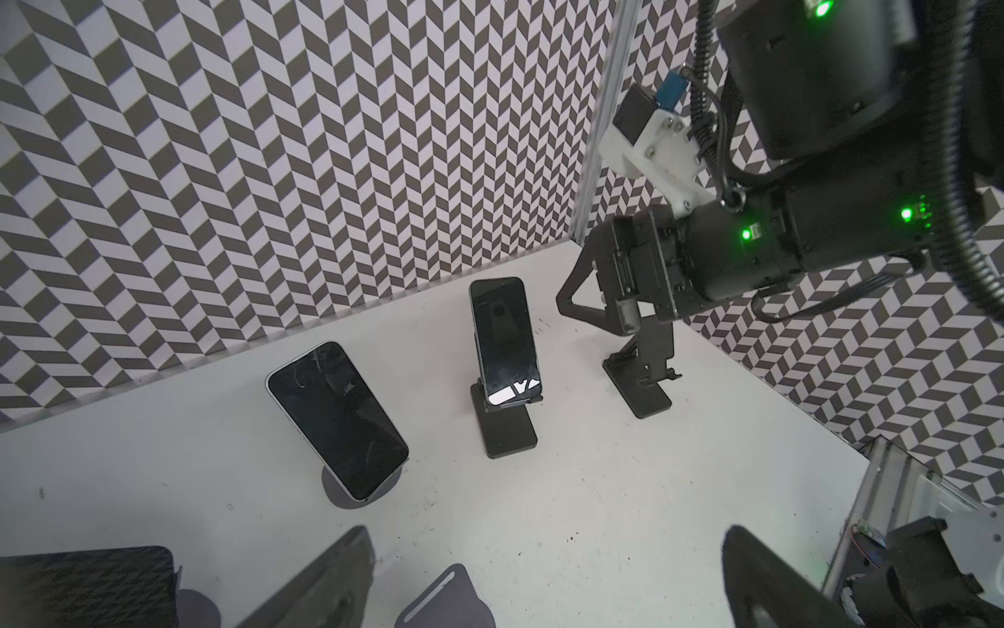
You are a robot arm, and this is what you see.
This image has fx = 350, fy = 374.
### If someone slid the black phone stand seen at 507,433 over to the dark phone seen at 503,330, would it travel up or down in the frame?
Up

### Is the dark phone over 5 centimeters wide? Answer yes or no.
Yes

